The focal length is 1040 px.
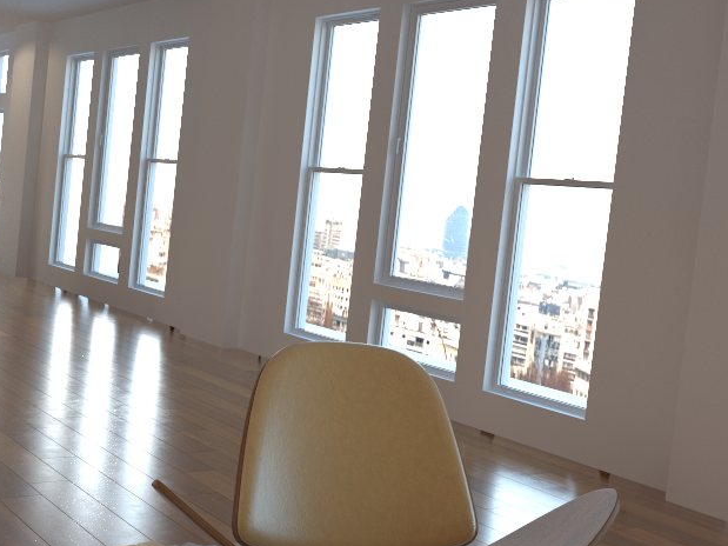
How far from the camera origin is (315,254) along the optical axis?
702cm

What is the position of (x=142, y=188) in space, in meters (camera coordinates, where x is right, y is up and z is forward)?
(-1.92, 0.73, 9.31)

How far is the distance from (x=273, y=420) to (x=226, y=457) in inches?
81.1

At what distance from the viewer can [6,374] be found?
5737 mm

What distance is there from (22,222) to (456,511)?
990cm

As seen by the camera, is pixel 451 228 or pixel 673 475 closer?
pixel 673 475

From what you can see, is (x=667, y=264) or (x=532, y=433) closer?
(x=667, y=264)

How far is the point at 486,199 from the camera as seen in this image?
218 inches

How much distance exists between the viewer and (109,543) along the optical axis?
125 inches

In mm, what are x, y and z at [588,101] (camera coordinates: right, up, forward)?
(1115, 851, 5116)

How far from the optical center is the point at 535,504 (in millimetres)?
4044

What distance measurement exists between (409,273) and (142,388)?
1642mm

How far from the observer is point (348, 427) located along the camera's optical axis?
246cm

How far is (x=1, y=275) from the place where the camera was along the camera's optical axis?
37.5ft

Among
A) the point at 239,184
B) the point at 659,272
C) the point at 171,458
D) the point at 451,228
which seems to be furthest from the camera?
the point at 239,184

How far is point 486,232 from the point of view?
5.51 metres

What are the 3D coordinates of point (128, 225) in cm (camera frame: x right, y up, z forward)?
(-206, 42, 939)

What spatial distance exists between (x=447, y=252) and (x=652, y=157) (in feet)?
5.15

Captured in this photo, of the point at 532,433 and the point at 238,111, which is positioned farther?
the point at 238,111

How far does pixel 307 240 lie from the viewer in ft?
23.3

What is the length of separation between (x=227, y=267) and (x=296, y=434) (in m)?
5.27

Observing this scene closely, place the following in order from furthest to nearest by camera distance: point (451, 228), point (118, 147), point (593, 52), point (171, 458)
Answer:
1. point (118, 147)
2. point (451, 228)
3. point (593, 52)
4. point (171, 458)

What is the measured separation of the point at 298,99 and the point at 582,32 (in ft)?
8.25
